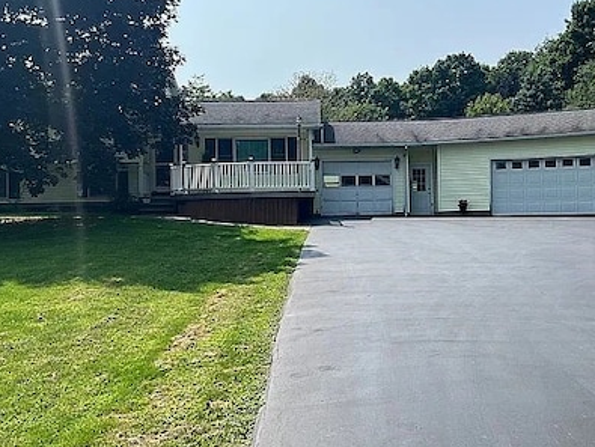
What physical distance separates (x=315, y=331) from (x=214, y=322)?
1161mm

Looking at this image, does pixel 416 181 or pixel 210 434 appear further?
pixel 416 181

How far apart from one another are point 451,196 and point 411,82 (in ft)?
141

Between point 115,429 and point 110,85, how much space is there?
45.7 ft

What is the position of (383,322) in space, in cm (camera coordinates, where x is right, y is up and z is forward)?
(93, -107, 696)

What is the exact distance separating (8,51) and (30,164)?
320cm

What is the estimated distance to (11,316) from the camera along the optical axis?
7520mm

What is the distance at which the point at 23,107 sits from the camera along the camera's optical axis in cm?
1600

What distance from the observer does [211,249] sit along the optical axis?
12.8 meters

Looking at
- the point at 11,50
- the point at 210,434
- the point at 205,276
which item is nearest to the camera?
the point at 210,434

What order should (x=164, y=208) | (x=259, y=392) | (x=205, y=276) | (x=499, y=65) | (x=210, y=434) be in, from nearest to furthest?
(x=210, y=434) → (x=259, y=392) → (x=205, y=276) → (x=164, y=208) → (x=499, y=65)

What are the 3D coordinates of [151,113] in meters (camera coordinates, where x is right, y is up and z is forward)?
(-3.92, 2.98, 17.93)

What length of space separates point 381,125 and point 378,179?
264cm

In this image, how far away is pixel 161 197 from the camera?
2230 centimetres

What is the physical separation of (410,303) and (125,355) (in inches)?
137

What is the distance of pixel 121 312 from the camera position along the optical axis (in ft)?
25.2

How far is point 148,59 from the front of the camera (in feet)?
57.4

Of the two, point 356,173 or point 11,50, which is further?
point 356,173

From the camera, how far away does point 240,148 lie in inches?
925

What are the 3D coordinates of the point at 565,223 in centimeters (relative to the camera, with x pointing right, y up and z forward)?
(776, 0, 1824)

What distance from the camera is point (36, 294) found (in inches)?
347

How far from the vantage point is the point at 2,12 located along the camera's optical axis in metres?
15.6

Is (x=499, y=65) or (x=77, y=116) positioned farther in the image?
(x=499, y=65)
